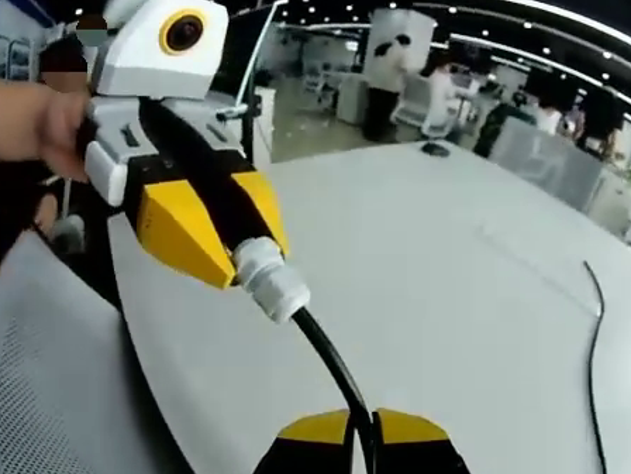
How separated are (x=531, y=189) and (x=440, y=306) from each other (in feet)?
2.51

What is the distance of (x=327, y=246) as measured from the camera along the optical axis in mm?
444

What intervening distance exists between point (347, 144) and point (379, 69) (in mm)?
990

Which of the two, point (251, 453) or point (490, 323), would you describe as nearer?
point (251, 453)

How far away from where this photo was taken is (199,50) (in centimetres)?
13.8

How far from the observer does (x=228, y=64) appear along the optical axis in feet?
1.93

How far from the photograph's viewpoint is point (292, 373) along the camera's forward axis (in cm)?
26.8

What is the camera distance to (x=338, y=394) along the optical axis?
0.25 metres

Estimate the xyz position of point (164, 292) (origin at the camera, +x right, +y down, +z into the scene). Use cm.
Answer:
(-19.6, 6.6, 34.4)

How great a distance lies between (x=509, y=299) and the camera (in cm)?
36.6

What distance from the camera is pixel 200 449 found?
0.19m

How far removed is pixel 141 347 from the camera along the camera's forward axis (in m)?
0.27

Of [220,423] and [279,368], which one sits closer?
[220,423]

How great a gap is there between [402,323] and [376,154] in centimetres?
61.6

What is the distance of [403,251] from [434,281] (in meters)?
0.07

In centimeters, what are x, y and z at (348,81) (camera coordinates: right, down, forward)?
(38.0, -208.4, 357.7)

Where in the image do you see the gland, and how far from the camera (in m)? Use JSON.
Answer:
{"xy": [271, 277], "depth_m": 0.106}

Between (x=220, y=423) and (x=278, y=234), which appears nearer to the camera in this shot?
(x=278, y=234)

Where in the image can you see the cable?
(338, 364)
